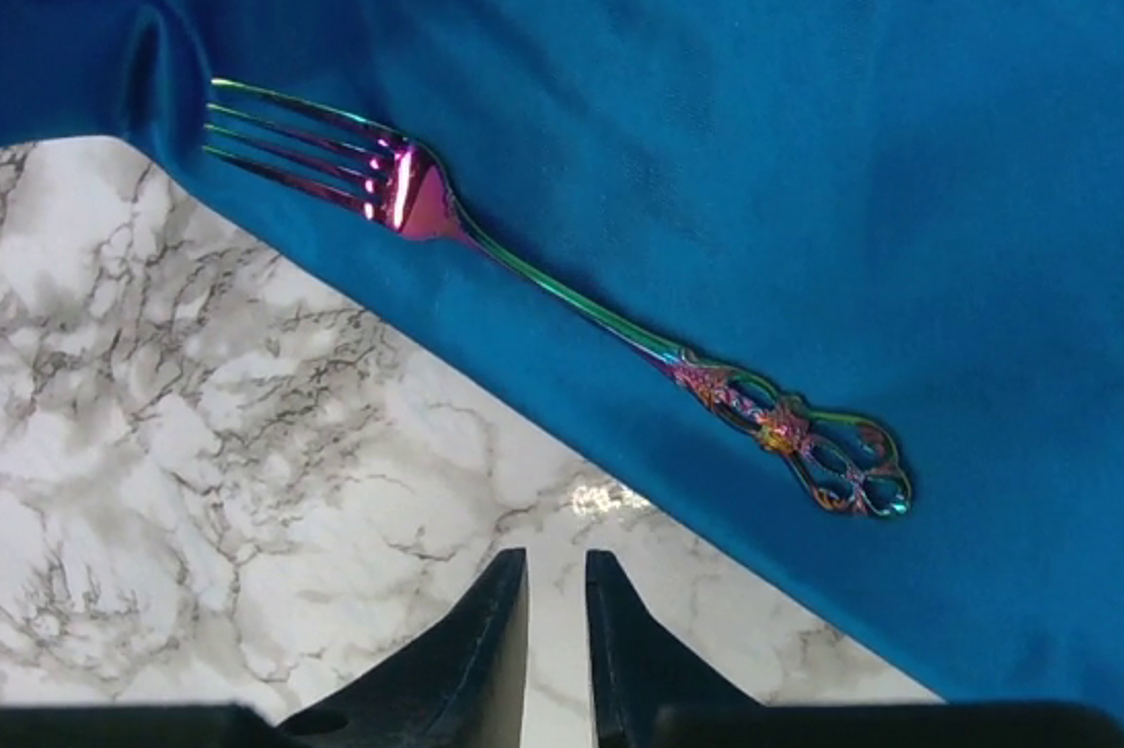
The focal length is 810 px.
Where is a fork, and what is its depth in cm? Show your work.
Pixel: (344, 159)
Edge pixels: (213, 89), (911, 492)
Apparent span = √((911 - 213)² + (492 - 89)²) = 806 px
Physical span ≈ 21.7 cm
Distance = focal length × physical span / apparent span = 810 × 21.7 / 806 = 21.8 cm
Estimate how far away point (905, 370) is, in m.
0.179
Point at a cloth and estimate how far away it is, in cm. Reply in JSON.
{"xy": [933, 196], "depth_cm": 16.4}
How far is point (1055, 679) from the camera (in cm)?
18.6
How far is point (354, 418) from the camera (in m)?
0.267
